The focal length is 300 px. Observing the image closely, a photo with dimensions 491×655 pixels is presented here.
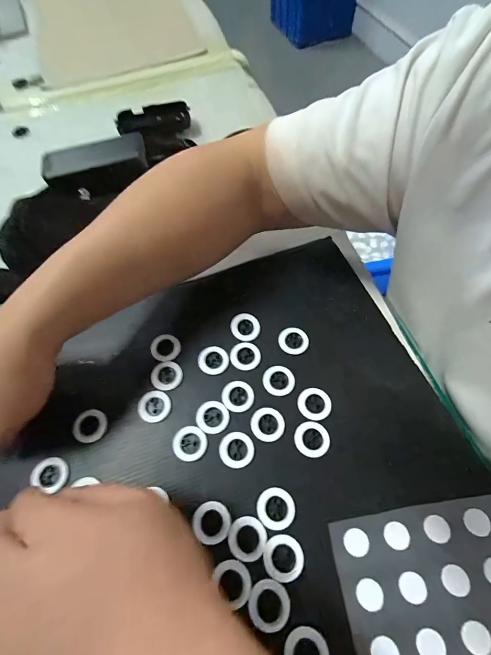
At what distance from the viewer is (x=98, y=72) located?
98.3cm

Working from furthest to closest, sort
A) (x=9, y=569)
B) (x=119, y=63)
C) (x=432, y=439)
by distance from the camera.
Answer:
(x=119, y=63)
(x=432, y=439)
(x=9, y=569)

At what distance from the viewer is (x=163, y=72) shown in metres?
0.558

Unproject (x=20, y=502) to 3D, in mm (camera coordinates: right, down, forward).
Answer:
(-133, 104, 179)

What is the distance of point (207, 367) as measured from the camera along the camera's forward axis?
29.4 centimetres

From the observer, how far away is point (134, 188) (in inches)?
9.68

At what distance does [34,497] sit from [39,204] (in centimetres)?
31.6

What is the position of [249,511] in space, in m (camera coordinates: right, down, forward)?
(0.004, 0.145, 0.239)

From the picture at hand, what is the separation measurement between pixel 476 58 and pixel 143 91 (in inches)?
21.99

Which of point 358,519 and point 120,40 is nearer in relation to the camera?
point 358,519

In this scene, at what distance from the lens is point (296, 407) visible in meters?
0.272

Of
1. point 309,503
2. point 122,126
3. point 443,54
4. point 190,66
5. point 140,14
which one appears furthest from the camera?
point 140,14

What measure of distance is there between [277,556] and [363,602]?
0.064 meters

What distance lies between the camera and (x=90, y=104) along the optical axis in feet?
1.712

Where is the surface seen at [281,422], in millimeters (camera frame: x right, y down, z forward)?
(32, 83, 267)

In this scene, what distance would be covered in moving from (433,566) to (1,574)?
26.9 centimetres

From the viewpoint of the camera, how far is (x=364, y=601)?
0.212 metres

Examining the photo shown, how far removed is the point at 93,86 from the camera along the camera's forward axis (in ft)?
1.813

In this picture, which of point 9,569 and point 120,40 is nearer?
point 9,569

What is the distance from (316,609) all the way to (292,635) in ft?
0.075

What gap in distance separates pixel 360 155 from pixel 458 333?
0.164 metres

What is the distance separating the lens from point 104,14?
864 millimetres

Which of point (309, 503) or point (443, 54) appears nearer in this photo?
point (443, 54)
